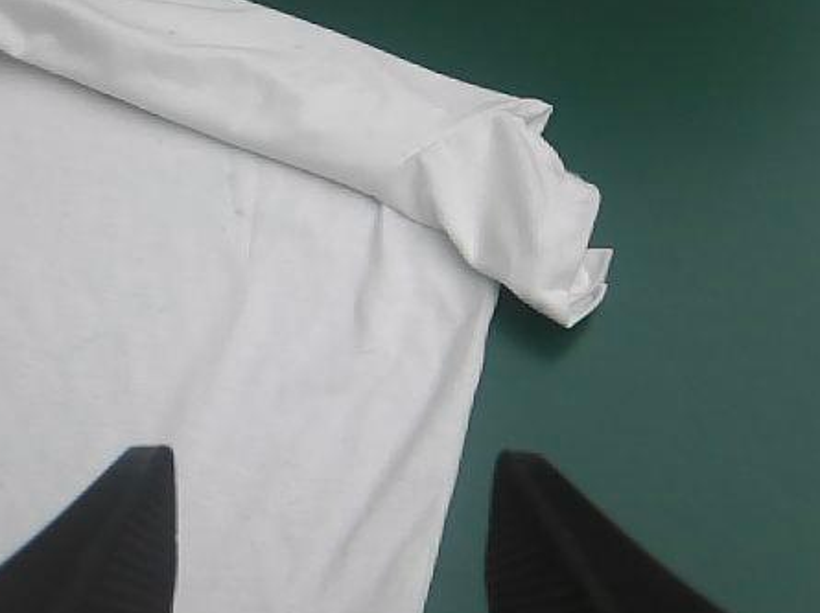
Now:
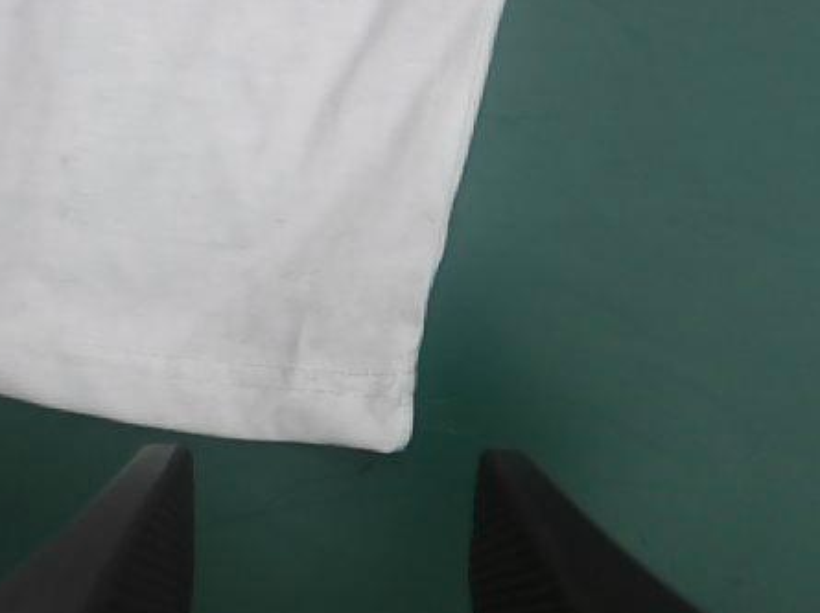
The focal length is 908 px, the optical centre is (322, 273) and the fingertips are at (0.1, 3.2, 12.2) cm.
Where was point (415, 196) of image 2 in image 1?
out of view
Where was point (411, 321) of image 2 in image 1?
out of view
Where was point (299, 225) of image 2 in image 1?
out of view
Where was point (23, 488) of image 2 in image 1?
out of view
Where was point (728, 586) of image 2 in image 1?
out of view
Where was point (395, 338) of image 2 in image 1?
out of view
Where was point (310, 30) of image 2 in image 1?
[329, 502]
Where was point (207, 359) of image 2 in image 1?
out of view
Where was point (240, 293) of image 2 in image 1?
out of view
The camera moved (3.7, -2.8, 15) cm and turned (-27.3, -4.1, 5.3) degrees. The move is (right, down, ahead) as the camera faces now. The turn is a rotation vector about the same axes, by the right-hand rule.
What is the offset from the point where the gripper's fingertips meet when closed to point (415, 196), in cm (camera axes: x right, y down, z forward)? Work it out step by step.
In image 1: out of view, so can't triangulate
Depth by eye: about 25.4 cm
Right of the camera = (x - centre x) * depth / focal length = (415 - 322) * 25.4 / 908 = 2.6 cm
Down from the camera = (y - centre y) * depth / focal length = (196 - 273) * 25.4 / 908 = -2.2 cm
From the fingertips = (right, down, depth) - fingertips = (2.6, -2.2, 25.4) - (0.1, 3.2, 12.2) = (2.5, -5.4, 13.2) cm
Would the fingertips close on that exact spot? no
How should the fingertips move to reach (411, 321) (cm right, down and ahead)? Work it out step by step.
In image 1: out of view, so can't triangulate
Depth by eye: about 24.9 cm
Right of the camera = (x - centre x) * depth / focal length = (411 - 322) * 24.9 / 908 = 2.4 cm
Down from the camera = (y - centre y) * depth / focal length = (321 - 273) * 24.9 / 908 = 1.3 cm
From the fingertips = (right, down, depth) - fingertips = (2.4, 1.3, 24.9) - (0.1, 3.2, 12.2) = (2.3, -1.9, 12.7) cm
Would the fingertips close on that exact spot? no
